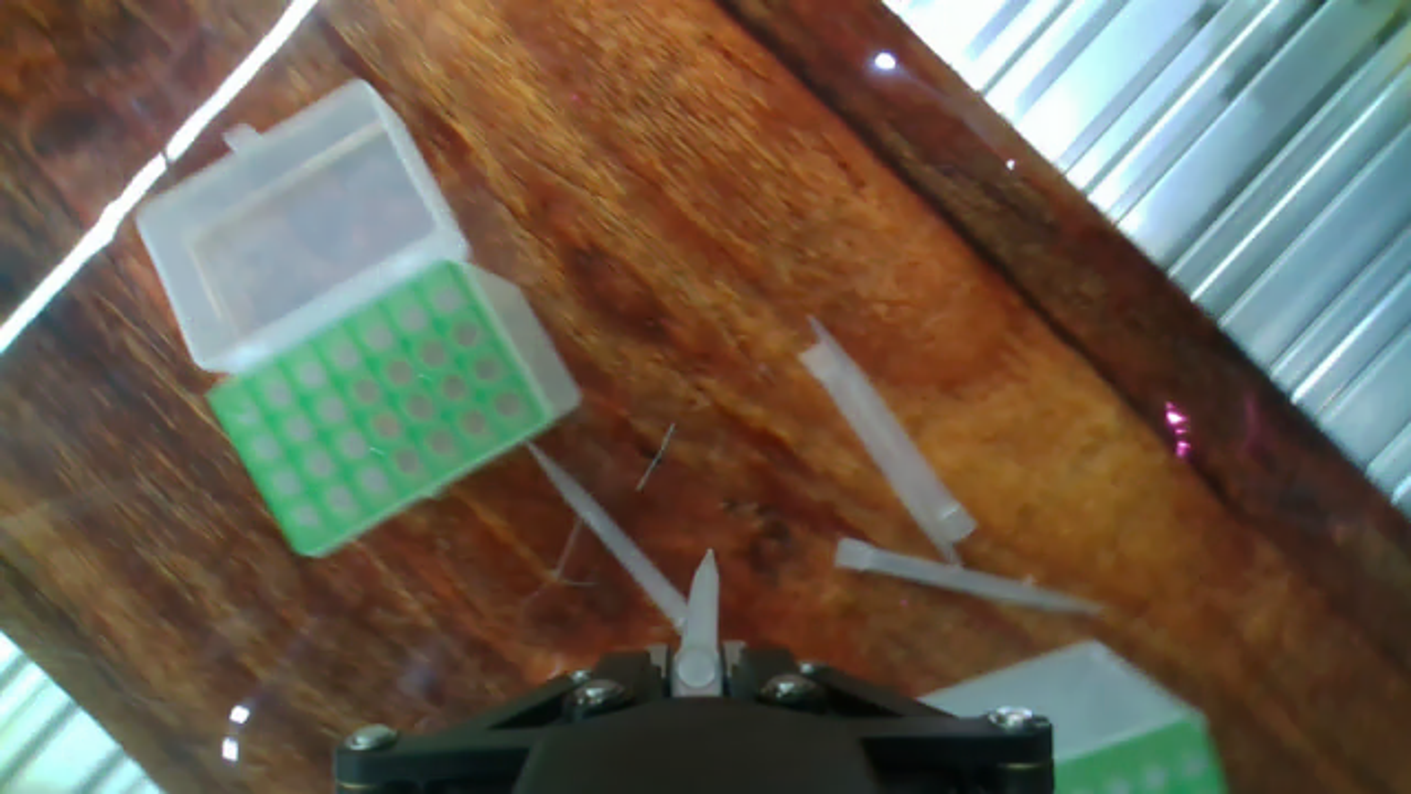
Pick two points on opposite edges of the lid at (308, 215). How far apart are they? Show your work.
True span: about 15.9 cm
Opposite edges: (166, 289), (420, 158)
Apparent span = sqrt((420 - 166)^2 + (289 - 158)^2) = 286 px
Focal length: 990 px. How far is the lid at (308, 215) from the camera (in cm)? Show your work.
Depth = focal length * true span / apparent span = 990 * 15.9 / 286 = 55.0 cm
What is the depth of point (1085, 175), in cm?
55.1
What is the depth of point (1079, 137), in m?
0.550
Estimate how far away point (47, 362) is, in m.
0.582
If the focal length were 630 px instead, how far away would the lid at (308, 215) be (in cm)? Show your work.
Depth = focal length * true span / apparent span = 630 * 15.9 / 286 = 35.0 cm
